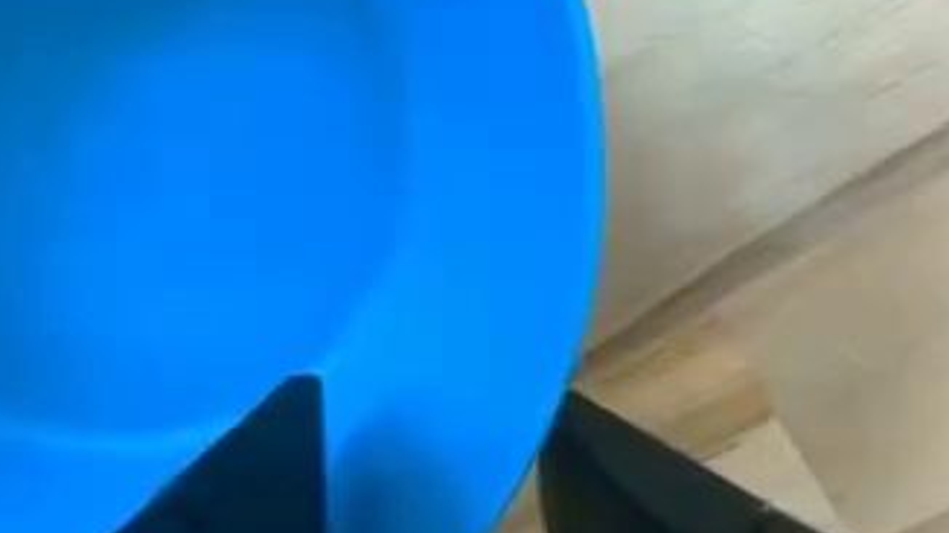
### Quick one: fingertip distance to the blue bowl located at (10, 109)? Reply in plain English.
I'd put it at 72 millimetres.

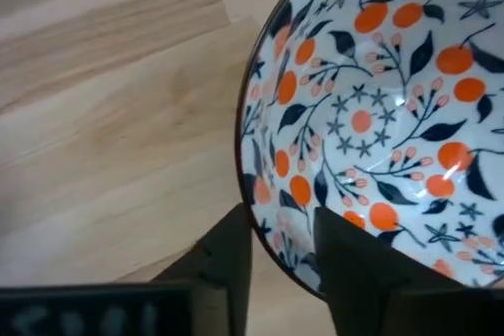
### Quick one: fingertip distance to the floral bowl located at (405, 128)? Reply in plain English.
I'd put it at 68 millimetres.

